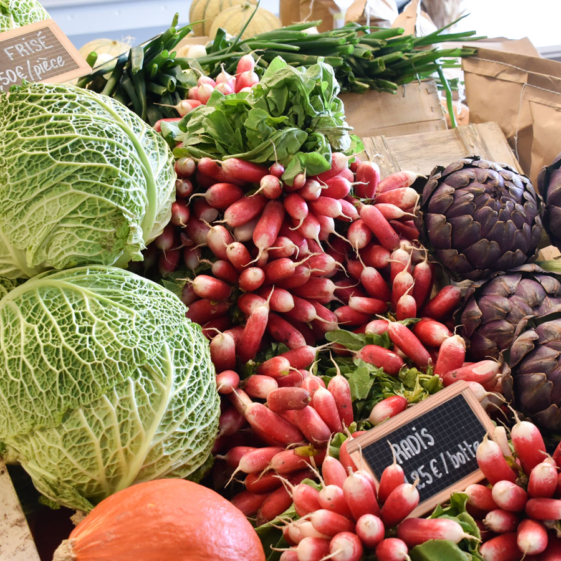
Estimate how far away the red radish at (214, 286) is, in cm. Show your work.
Opposite edges: (192, 284), (231, 292)
Actual size ~ 3.5 cm
Size in the image = sqrt((231 - 192)**2 + (292 - 284)**2) = 40 px
Focal length ~ 970 px
Distance = focal length * actual size / size in the image = 970 * 3.5 / 40 = 84.9 cm
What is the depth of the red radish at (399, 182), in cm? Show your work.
Opposite edges: (377, 185), (418, 174)
Actual size ~ 4.2 cm
Size in the image = sqrt((418 - 377)**2 + (185 - 174)**2) = 42 px
Distance = focal length * actual size / size in the image = 970 * 4.2 / 42 = 97.0 cm
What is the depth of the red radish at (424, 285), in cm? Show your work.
Opposite edges: (422, 261), (421, 307)
Actual size ~ 4.2 cm
Size in the image = sqrt((422 - 421)**2 + (307 - 261)**2) = 46 px
Distance = focal length * actual size / size in the image = 970 * 4.2 / 46 = 88.6 cm
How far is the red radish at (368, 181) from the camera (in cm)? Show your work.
Opposite edges: (367, 161), (367, 198)
Actual size ~ 3.6 cm
Size in the image = 198 - 161 = 37 px
Distance = focal length * actual size / size in the image = 970 * 3.6 / 37 = 94.4 cm
